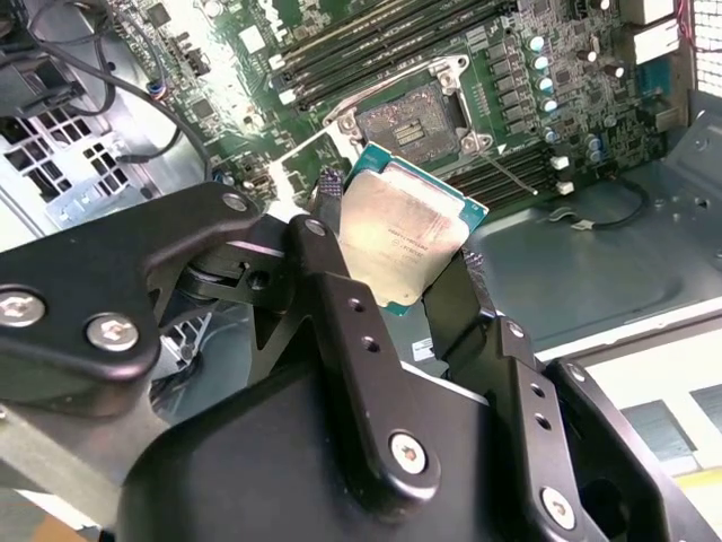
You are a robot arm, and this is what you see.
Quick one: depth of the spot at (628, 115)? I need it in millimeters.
301 millimeters
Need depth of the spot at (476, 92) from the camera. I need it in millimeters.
293 millimeters
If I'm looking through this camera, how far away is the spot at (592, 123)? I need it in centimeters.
30 centimeters
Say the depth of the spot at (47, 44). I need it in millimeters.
261 millimeters
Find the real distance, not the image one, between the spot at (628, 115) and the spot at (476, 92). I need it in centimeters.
11 centimeters
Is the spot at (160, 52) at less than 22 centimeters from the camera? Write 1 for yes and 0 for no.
0
